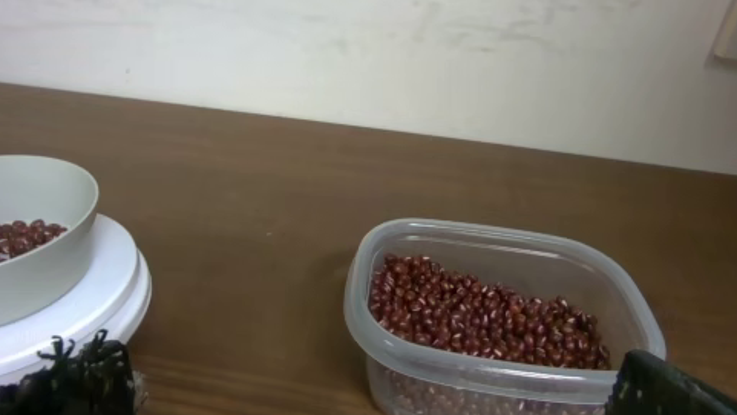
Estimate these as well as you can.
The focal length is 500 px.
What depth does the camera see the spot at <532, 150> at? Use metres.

0.612 m

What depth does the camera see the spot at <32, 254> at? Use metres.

0.243 m

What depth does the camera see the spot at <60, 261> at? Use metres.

0.263 m

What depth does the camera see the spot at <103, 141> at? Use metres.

0.528 m

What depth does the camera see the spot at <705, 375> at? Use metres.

0.329 m

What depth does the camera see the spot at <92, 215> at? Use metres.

0.280 m

